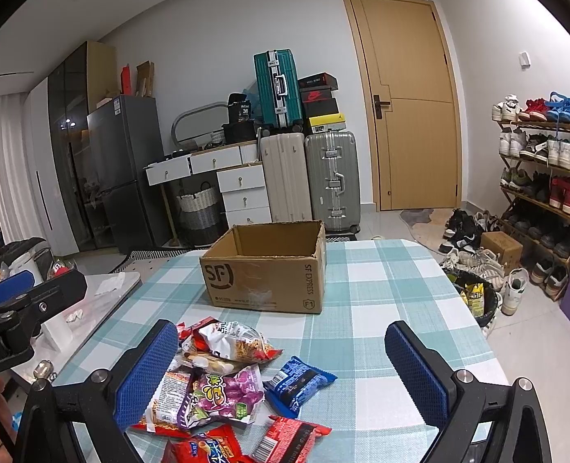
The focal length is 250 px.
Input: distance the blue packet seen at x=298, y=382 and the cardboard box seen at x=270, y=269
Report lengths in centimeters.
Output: About 19.6 centimeters.
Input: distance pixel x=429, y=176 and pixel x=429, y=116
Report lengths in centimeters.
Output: About 70.4 centimeters.
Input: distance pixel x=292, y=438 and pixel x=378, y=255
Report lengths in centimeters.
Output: About 49.4 centimeters.
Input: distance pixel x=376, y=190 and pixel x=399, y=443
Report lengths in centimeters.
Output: About 265.9 centimeters.
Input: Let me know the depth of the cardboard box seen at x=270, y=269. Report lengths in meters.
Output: About 0.413 meters.
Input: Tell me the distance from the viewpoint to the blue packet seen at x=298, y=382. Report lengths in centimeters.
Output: About 26.4 centimeters.
